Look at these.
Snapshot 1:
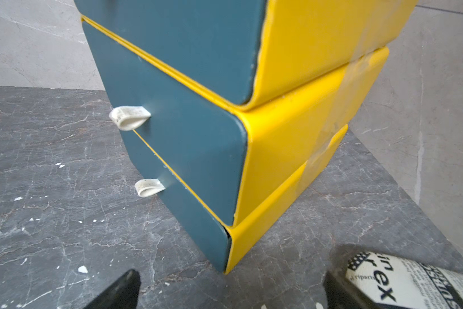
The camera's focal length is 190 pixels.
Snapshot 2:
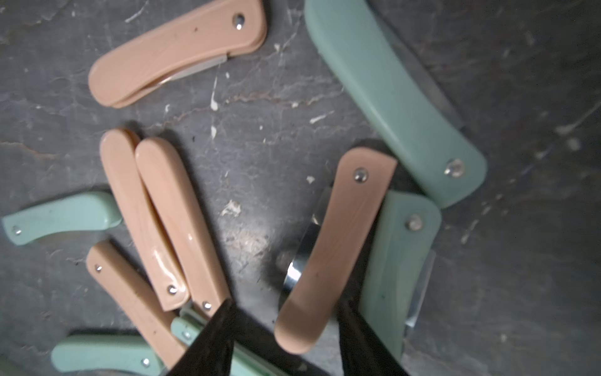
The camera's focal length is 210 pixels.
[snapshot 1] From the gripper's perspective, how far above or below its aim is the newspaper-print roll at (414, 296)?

5.6 centimeters down

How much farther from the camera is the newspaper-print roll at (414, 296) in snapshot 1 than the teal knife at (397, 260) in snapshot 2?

5.6 centimeters

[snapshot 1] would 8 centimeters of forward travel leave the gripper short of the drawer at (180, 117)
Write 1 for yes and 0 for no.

0

